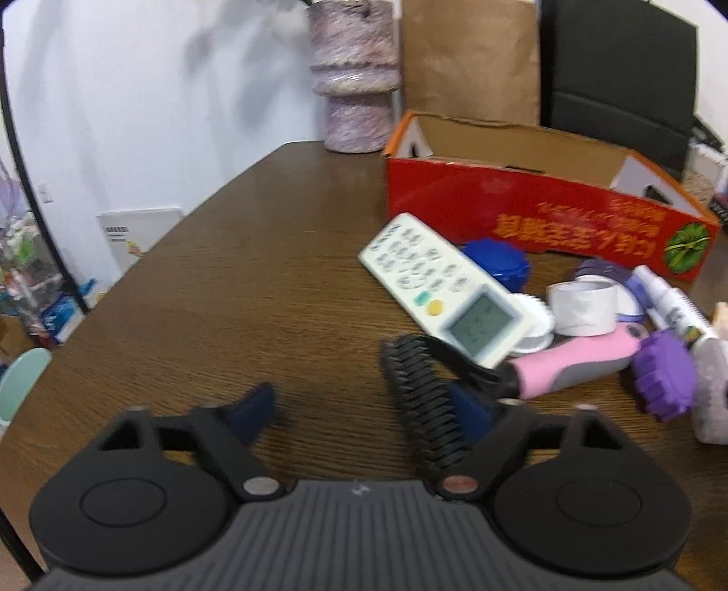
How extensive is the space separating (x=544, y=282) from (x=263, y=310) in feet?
0.67

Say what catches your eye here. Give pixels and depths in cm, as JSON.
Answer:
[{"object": "pink handle", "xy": [578, 363], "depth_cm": 14.7}, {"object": "white remote", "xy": [446, 291], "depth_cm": 19.4}]

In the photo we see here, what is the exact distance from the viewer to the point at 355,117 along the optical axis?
0.44m

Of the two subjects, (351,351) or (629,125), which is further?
(629,125)

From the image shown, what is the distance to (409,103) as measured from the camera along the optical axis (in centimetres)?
46.4

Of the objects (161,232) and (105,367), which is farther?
(161,232)

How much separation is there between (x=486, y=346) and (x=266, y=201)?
0.962ft

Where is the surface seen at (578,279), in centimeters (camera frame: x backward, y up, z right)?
(-21.8, 1.8, 16.3)

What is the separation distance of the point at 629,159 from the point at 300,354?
0.50m

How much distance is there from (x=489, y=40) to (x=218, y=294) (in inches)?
19.02

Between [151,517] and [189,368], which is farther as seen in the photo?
[189,368]

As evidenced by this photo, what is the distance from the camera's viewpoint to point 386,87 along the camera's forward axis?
0.41 m

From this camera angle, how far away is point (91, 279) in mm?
1094

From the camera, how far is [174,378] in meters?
0.18

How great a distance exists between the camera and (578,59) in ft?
0.97

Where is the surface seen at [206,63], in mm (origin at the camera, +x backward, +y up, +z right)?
(-507, 489, -317)

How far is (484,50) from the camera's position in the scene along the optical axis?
0.36m

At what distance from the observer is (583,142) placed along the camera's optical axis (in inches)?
13.98
